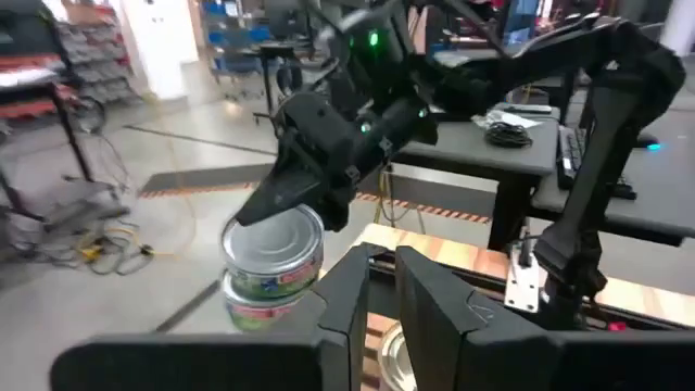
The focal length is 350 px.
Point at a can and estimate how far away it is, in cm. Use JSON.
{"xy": [274, 249], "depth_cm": 28.1}
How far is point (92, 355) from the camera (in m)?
0.034
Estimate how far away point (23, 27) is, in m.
2.149
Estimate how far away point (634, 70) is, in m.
0.374
